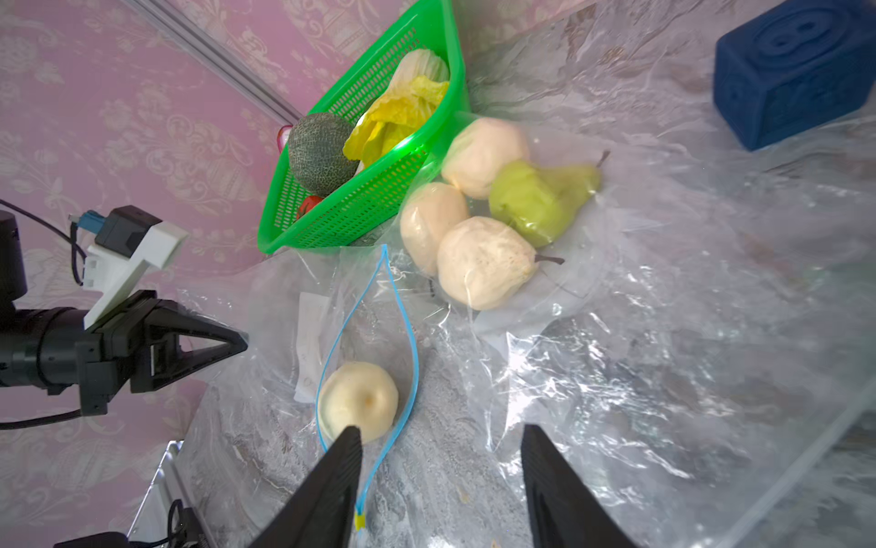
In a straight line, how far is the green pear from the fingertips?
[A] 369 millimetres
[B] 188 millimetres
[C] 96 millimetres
B
